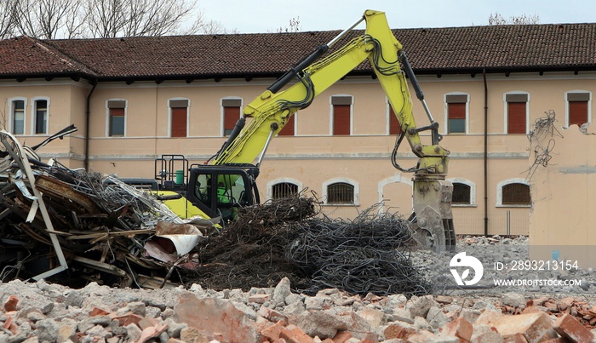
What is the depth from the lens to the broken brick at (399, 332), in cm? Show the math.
Edges: (383, 331), (416, 331)
Actual span across the view ≈ 29.1 cm
Span in the image = 416 - 383 = 33 px
Focal length ≈ 850 px
Depth = focal length * actual span / span in the image = 850 * 29.1 / 33 = 749.5 cm
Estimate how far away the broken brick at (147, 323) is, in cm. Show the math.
Edges: (138, 326), (157, 320)
Actual span across the view ≈ 16.2 cm
Span in the image = sqrt((157 - 138)^2 + (326 - 320)^2) = 20 px
Depth = focal length * actual span / span in the image = 850 * 16.2 / 20 = 688.5 cm
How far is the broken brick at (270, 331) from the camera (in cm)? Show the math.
Edges: (260, 331), (281, 331)
Actual span across the view ≈ 16.6 cm
Span in the image = 281 - 260 = 21 px
Depth = focal length * actual span / span in the image = 850 * 16.6 / 21 = 671.9 cm
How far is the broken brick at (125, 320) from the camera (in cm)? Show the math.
Edges: (112, 319), (143, 317)
Actual span across the view ≈ 26.3 cm
Span in the image = sqrt((143 - 112)^2 + (319 - 317)^2) = 31 px
Depth = focal length * actual span / span in the image = 850 * 26.3 / 31 = 721.1 cm
